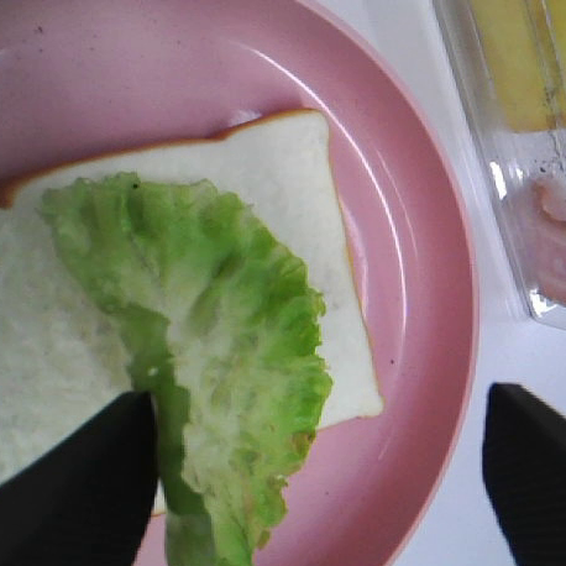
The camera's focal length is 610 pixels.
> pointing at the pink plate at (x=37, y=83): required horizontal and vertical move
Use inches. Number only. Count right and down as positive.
(-2.9, -2.4)
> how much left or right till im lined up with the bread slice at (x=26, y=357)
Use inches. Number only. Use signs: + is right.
-2.8
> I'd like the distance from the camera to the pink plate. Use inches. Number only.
6.6
